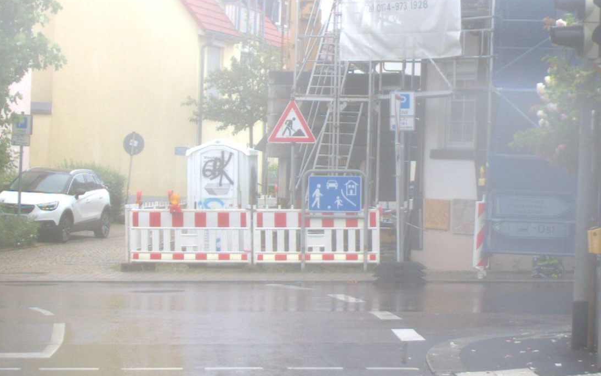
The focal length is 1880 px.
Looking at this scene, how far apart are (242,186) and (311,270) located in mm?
2160

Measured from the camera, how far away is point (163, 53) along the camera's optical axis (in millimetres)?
57650

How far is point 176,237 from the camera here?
3657 cm

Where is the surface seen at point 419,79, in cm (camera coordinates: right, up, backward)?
(204, 185, -3225)

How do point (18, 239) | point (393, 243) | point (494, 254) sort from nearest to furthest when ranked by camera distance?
point (494, 254)
point (393, 243)
point (18, 239)

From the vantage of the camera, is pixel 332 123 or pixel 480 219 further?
pixel 332 123

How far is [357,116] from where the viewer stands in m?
32.5

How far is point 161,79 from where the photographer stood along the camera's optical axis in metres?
57.7

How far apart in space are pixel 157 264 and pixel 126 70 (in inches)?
1038

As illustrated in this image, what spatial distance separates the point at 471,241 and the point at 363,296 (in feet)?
19.9

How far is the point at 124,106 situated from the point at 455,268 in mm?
27364

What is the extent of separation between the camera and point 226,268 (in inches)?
1284

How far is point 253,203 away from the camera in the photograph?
3282cm

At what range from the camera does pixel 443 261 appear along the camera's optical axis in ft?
106

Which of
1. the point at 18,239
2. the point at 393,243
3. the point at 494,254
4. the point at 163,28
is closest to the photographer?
the point at 494,254

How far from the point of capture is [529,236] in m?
30.6

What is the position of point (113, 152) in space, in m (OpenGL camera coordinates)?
(-5.77, 1.09, -58.07)

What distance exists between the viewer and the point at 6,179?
42.2 meters

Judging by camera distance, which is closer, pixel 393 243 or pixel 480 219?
pixel 480 219

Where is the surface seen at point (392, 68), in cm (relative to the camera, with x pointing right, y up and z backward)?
(173, 222, -3508)

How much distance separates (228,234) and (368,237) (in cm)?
555

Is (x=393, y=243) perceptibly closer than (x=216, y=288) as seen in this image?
No

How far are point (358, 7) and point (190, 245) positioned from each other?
5022 millimetres
